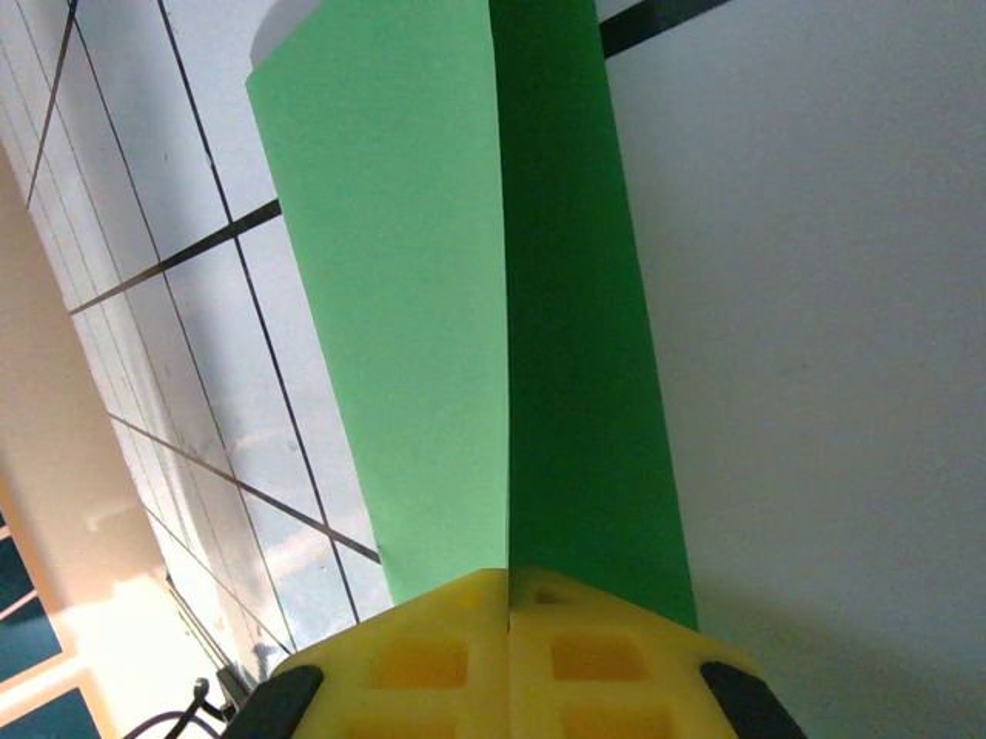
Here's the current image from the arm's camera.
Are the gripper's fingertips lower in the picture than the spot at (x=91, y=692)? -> No.
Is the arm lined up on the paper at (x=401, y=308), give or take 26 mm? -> No
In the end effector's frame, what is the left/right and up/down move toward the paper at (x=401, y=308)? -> Move the gripper 20 mm left and 32 mm up.
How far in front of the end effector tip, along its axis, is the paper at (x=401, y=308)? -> 43 mm ahead.
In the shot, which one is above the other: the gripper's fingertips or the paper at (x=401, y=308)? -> In the shot, the paper at (x=401, y=308) is above the gripper's fingertips.
